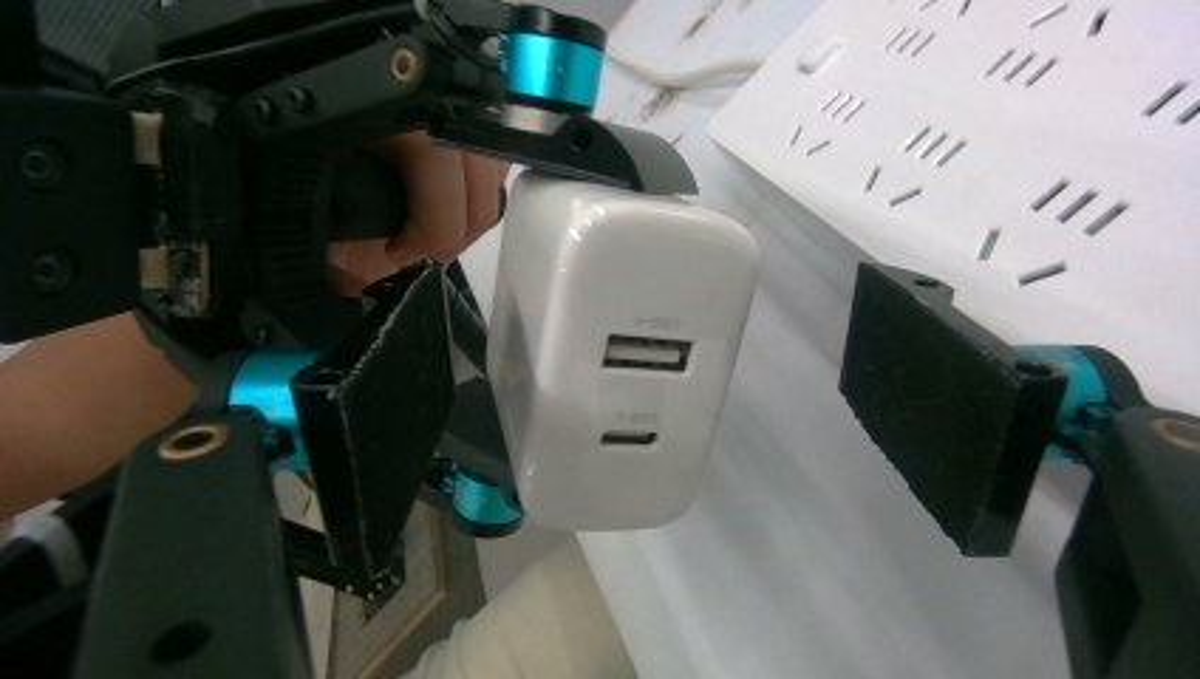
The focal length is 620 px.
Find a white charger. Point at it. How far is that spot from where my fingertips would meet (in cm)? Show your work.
Where the fingertips would meet: at (647, 374), depth ≈ 11.2 cm
White charger: at (626, 275), depth ≈ 7.7 cm
Forward = object depth - fingertip depth = 7.7 - 11.2 = -3.5 cm
Right of the fingertips ≈ -0.5 cm
Down from the fingertips ≈ -1.4 cm
Distance = √(forward² + right² + down²) = √((-3.5)² + (-0.5)² + (-1.4)²) = 3.8 cm
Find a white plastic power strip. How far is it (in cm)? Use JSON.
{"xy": [972, 125], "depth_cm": 14.7}
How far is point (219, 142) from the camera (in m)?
0.121
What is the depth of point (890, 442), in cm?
9.6
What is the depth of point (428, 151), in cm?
16.7
